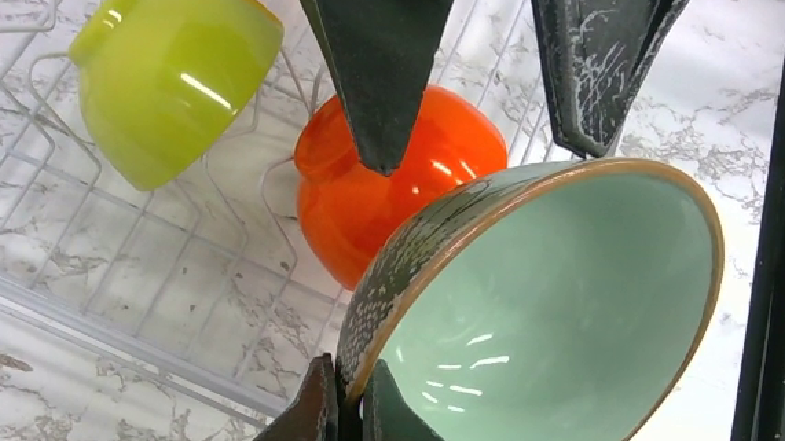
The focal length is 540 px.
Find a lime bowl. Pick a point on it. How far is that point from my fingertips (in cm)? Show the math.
Where the fingertips would meet: at (353, 370), depth: about 14.9 cm
Lime bowl: at (171, 78), depth: about 23.0 cm
Ahead = object depth - fingertip depth = 23.0 - 14.9 = 8.1 cm
Right of the fingertips: about -7.9 cm
Down from the fingertips: about -11.5 cm
Distance = sqrt(ahead^2 + right^2 + down^2) = sqrt(8.1^2 + (-7.9)^2 + (-11.5)^2) = 16.1 cm
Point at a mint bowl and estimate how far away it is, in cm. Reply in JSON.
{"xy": [545, 329], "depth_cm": 18.1}
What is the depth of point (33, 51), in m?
0.331
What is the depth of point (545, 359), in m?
0.183
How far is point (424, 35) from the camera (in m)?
0.189
